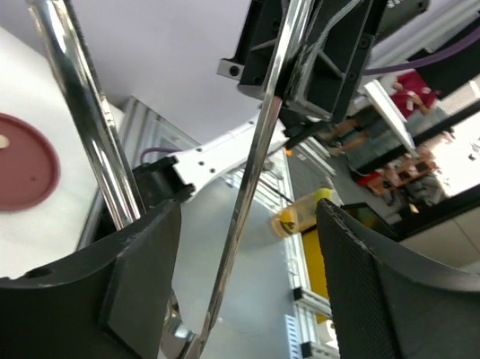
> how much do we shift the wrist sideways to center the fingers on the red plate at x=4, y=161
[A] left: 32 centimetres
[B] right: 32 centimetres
[A]
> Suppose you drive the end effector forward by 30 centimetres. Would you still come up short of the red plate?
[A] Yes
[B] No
[B]
